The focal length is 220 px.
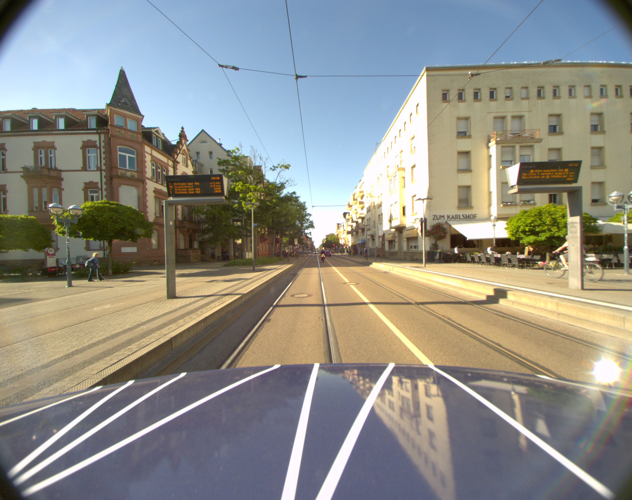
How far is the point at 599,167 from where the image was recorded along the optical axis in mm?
20985

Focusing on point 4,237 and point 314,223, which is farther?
point 314,223

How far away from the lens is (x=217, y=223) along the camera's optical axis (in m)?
31.4

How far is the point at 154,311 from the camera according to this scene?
550cm

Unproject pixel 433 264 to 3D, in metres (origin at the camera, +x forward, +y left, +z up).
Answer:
(18.90, -9.87, -1.00)

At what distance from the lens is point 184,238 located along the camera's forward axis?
30761 millimetres

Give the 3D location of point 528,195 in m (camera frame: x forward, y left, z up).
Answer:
(5.95, -5.67, 1.51)

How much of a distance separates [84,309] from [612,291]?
614 inches

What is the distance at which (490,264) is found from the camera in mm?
17718

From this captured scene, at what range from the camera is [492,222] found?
20634 mm

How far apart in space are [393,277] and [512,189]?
23.7 ft

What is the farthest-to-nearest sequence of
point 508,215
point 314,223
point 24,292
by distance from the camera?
point 314,223, point 508,215, point 24,292

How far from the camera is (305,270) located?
18.4 m

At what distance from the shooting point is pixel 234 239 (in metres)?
38.7

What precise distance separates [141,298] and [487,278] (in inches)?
533

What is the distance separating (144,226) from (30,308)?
991 centimetres

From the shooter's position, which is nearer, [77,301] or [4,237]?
[77,301]

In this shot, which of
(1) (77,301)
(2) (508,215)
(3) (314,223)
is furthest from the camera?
(3) (314,223)

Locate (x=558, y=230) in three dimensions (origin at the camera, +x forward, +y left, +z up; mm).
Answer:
(13993, -15216, 1411)

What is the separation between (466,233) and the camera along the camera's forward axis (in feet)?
61.8

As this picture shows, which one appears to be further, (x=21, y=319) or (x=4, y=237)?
(x=4, y=237)

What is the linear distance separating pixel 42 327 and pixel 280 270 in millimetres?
10811

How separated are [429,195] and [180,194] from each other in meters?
21.3
